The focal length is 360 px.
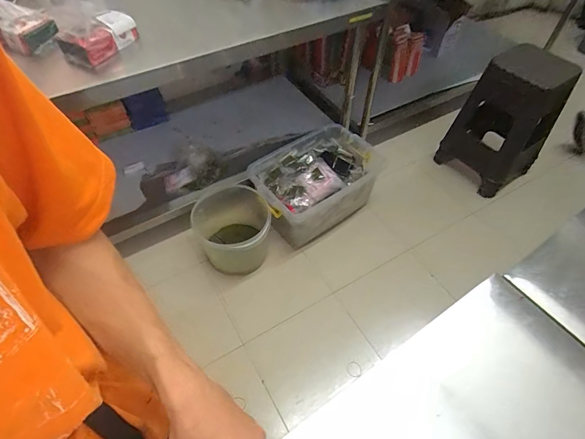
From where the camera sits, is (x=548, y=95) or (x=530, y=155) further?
(x=530, y=155)

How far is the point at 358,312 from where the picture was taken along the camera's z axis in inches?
55.97

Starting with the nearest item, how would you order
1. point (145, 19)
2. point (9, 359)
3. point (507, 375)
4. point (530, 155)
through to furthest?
point (9, 359) < point (507, 375) < point (145, 19) < point (530, 155)

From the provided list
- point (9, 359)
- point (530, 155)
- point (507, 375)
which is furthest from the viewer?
point (530, 155)

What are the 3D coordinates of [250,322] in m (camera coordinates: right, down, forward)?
(-0.169, 0.412, 1.456)

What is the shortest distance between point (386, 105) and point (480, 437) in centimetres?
184.6

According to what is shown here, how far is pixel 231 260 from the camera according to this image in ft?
4.989

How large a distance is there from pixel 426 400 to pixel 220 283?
111.9 centimetres

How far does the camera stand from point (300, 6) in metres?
1.211

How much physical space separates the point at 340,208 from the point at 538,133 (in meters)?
0.983

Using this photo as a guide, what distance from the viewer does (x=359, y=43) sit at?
5.031ft

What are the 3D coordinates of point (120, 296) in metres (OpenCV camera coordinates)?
(-0.163, 0.072, 0.343)

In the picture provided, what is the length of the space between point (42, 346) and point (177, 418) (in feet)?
0.449

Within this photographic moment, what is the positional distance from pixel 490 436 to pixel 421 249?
1170mm

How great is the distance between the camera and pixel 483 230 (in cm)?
165.1

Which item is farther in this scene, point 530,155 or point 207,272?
point 530,155

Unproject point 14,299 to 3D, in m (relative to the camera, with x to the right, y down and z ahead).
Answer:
(-0.168, 0.049, 0.220)

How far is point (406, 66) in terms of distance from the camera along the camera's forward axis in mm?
1955

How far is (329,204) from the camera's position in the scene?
4.777 feet

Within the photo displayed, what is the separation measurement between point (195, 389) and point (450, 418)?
35.3cm

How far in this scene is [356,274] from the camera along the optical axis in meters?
1.500

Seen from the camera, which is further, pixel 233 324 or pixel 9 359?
pixel 233 324

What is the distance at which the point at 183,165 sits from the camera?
1584mm
